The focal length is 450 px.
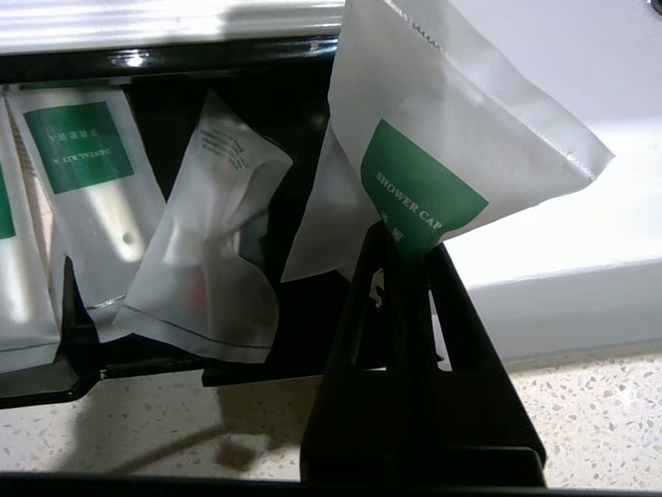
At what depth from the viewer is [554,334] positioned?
25.6 cm

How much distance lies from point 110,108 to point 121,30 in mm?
55

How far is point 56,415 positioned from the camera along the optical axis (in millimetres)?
226

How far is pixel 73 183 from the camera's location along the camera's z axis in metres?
0.172

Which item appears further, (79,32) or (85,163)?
(85,163)

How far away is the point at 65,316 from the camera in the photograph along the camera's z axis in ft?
0.640

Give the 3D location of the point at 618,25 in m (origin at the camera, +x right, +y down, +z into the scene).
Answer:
(0.215, -0.167, 0.319)

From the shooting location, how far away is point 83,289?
180mm

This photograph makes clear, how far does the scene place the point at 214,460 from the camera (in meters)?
0.231

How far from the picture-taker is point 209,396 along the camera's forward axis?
22.4 centimetres

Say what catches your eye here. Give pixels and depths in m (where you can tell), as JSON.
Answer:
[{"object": "small plain clear sachet", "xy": [212, 249]}, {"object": "green label", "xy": [415, 187]}, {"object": "low black rectangular box", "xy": [148, 367], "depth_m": 0.174}, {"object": "speckled cream bench", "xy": [646, 415], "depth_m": 0.227}]

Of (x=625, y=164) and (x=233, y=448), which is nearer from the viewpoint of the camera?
(x=233, y=448)

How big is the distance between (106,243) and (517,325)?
23.1cm

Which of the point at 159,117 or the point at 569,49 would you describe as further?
the point at 569,49

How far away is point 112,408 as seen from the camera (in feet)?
0.739

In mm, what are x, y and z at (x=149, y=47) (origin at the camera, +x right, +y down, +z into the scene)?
(-50, -55, 127)

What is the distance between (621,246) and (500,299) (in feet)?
0.386

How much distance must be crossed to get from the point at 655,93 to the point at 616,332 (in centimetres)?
20.6
